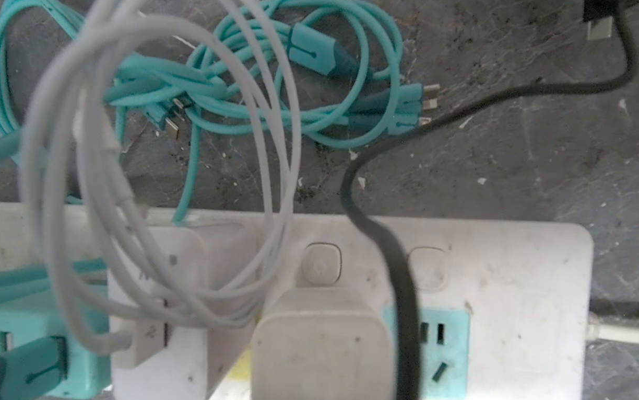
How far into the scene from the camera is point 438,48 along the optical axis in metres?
0.170

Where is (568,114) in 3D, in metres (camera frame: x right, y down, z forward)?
(0.112, -0.035, 0.160)

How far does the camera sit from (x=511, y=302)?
0.424 feet

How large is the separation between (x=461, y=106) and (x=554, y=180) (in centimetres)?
5.2

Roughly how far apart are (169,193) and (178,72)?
6.0 centimetres

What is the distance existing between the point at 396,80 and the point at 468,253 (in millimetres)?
70

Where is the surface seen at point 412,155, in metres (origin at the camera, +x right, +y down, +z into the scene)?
(0.044, -0.019, 0.168)

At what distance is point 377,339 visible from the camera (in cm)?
7.2

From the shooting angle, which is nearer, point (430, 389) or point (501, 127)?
point (430, 389)

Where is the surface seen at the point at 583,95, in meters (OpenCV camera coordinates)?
(0.118, -0.042, 0.160)

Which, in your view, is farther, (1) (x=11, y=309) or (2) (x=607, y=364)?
(2) (x=607, y=364)

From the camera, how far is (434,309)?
0.436ft

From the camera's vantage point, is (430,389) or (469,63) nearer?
(430,389)

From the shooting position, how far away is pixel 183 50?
187 mm

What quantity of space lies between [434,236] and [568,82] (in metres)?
0.094

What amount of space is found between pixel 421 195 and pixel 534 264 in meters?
0.055

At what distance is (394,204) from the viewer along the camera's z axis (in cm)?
16.8

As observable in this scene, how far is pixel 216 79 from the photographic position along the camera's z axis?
0.518ft

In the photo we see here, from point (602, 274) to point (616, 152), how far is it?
51 mm

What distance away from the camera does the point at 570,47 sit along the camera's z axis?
162 mm

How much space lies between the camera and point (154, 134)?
18.7cm
